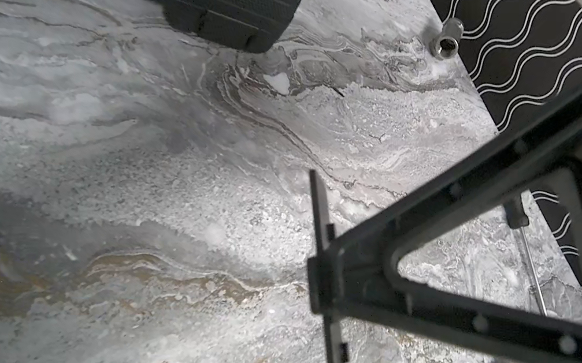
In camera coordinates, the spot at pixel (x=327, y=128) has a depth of 0.318 m.
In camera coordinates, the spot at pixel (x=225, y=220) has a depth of 0.248 m.
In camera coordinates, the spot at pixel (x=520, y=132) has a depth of 0.084 m.
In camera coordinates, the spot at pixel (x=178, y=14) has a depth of 0.272 m.
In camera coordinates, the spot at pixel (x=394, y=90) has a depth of 0.382 m.
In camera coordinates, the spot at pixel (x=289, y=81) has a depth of 0.319 m.
